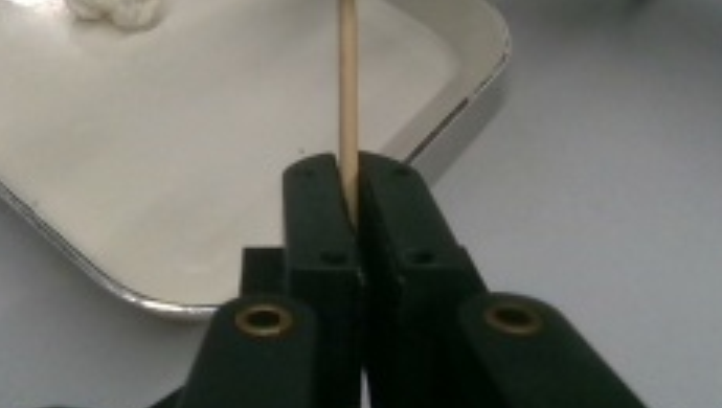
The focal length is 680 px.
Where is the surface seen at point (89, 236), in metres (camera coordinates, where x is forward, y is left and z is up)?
(0.153, 0.063, -0.008)

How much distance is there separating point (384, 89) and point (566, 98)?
6.3cm

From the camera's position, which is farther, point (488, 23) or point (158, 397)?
point (488, 23)

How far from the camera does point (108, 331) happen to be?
5.60 inches

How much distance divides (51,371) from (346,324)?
86mm

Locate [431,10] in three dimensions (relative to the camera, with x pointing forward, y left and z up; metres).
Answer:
(0.225, -0.023, 0.063)

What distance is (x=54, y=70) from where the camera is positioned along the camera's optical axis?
178 mm

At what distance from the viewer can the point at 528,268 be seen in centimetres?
18.2

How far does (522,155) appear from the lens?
0.207 meters

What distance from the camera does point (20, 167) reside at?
158 mm

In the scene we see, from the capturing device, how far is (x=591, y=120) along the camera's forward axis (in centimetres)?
22.3

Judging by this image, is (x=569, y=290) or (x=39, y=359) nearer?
(x=39, y=359)

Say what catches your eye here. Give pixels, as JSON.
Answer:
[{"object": "thin wooden skewer", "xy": [346, 51]}]

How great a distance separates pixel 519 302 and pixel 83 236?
11.2cm

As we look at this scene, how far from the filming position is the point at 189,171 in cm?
17.0

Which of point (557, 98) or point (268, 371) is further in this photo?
point (557, 98)

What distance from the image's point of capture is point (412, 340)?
0.077 metres

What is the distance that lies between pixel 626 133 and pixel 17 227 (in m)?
0.180
